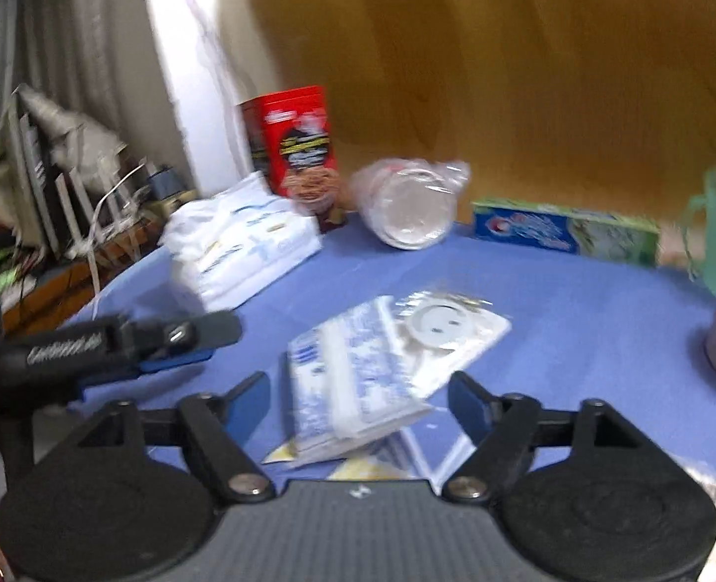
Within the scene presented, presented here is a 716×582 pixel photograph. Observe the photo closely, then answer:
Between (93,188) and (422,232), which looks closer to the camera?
(422,232)

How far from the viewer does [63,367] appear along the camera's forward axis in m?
0.100

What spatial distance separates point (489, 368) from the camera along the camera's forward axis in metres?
0.207

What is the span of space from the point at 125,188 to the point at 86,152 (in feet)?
0.414

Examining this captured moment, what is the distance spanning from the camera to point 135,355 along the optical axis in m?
0.115

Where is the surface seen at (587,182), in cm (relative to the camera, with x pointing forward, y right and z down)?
(33.6, 25.1, -11.8)

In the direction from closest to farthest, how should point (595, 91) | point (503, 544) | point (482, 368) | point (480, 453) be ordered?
point (503, 544) → point (480, 453) → point (482, 368) → point (595, 91)

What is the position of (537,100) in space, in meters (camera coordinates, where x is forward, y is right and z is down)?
(0.328, 0.194, -0.206)

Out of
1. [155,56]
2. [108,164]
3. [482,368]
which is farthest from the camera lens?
[108,164]

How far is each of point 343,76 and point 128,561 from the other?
0.563m

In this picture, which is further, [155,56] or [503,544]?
[155,56]

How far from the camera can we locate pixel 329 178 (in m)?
0.444

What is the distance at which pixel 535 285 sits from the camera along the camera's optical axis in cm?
27.3

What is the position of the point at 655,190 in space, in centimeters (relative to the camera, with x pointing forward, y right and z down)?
(28.1, 31.0, -10.4)

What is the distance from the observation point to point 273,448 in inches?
7.32

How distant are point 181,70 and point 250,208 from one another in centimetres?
44.5

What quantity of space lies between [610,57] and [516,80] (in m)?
0.114

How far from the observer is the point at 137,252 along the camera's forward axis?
2.012 feet

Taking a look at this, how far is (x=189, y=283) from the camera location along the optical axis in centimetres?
30.1

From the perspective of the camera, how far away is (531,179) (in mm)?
382

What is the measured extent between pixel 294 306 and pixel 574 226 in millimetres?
265

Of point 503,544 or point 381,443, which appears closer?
point 503,544

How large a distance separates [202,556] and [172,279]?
1.072 feet
